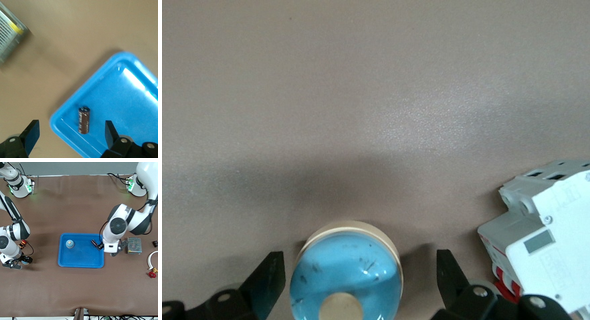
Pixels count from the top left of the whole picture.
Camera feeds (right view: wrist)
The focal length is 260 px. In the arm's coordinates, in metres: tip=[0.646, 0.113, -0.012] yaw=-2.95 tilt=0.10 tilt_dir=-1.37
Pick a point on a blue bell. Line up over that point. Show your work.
Blue bell: pixel (348, 273)
Spot straight below the gripper: (360, 254)
Error right in the image: about -0.004 m
Error up in the image: about 0.008 m, ignoring height (the point only appears below the landing spot because of the viewpoint)
Image right, in the arm's axes = (cos(yaw), sin(yaw)) = (cos(-2.95), sin(-2.95)) = (-0.982, -0.190)
Image up, in the arm's axes = (-sin(yaw), cos(yaw)) = (0.190, -0.982)
Move = error right * image right + error up * image up = -0.004 * (-0.982, -0.190) + 0.008 * (0.190, -0.982) = (0.005, -0.007) m
Target = tip + move = (0.646, 0.113) + (0.005, -0.007) = (0.651, 0.106) m
Length of the move = sqrt(0.005^2 + (-0.007)^2) = 0.009 m
Lined up already (within 0.02 m)? 0.009 < 0.02, so yes
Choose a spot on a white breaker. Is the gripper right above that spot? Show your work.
White breaker: pixel (547, 244)
Spot straight below the gripper: (360, 254)
Error right in the image: about 0.090 m
Error up in the image: about 0.020 m
Image right, in the arm's axes = (cos(yaw), sin(yaw)) = (cos(-2.95), sin(-2.95)) = (-0.982, -0.190)
Image up, in the arm's axes = (-sin(yaw), cos(yaw)) = (0.190, -0.982)
Move = error right * image right + error up * image up = 0.090 * (-0.982, -0.190) + 0.020 * (0.190, -0.982) = (-0.085, -0.037) m
Target = tip + move = (0.646, 0.113) + (-0.085, -0.037) = (0.561, 0.076) m
Length of the move = sqrt((-0.085)^2 + (-0.037)^2) = 0.093 m
Lined up (within 0.02 m)? 0.093 >= 0.02, so no
